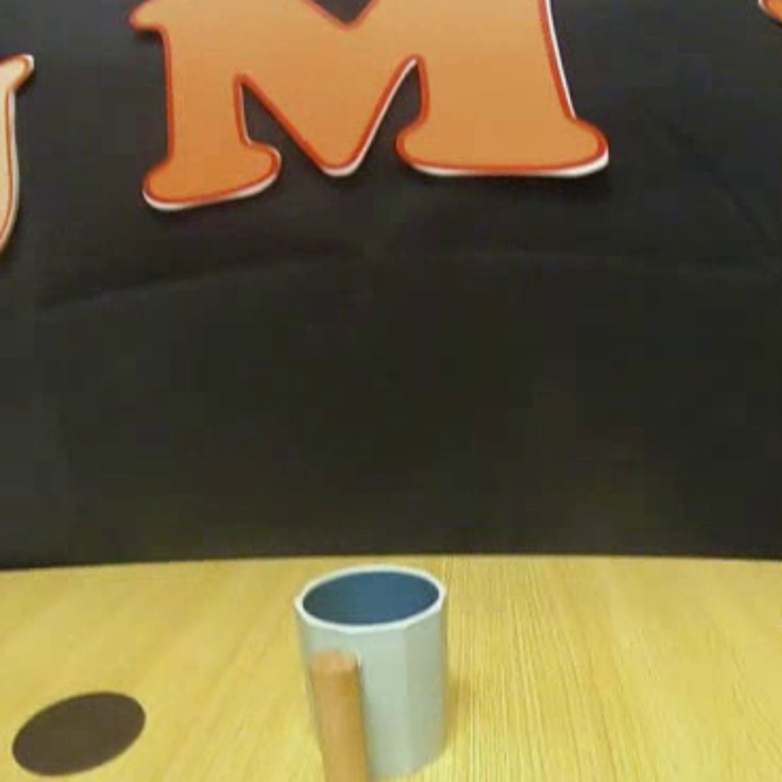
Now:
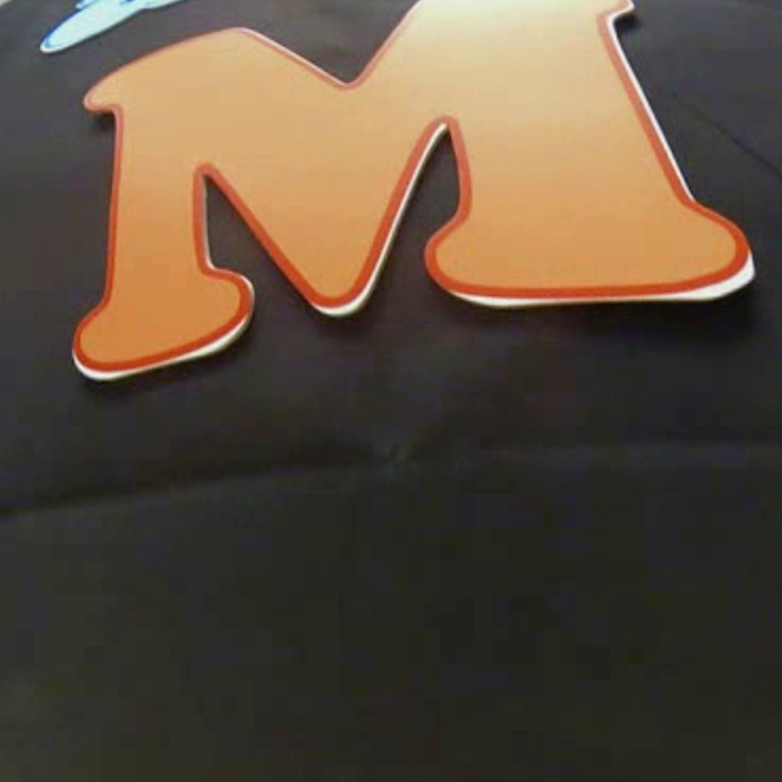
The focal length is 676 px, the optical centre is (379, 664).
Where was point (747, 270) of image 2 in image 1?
[603, 158]
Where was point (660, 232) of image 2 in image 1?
[549, 133]
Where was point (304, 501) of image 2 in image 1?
[311, 284]
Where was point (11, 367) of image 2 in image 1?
[73, 200]
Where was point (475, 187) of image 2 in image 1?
[433, 101]
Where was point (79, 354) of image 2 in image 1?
[148, 193]
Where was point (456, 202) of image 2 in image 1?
[419, 109]
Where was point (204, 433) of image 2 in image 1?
[242, 242]
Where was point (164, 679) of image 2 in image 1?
[207, 401]
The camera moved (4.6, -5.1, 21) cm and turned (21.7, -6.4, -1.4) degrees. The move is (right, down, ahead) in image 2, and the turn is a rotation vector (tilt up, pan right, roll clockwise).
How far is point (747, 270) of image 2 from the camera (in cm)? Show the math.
Same point in image 1: (603, 158)
Lens distortion: too large to triangulate
Depth: about 22.3 cm
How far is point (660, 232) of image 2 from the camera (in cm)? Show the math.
Same point in image 1: (549, 133)
Lens distortion: too large to triangulate
Depth: about 22.8 cm
